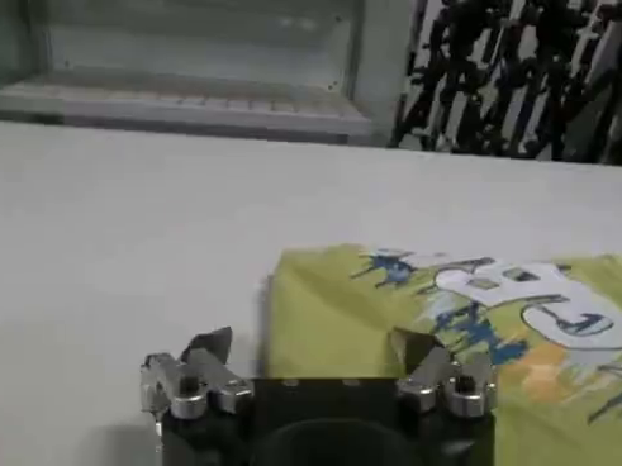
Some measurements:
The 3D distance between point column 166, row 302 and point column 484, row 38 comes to 110 centimetres.
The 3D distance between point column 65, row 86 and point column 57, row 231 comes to 91 centimetres.
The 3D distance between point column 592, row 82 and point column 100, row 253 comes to 155 centimetres.
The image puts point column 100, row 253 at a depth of 29 centimetres.
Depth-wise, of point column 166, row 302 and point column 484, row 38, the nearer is point column 166, row 302.
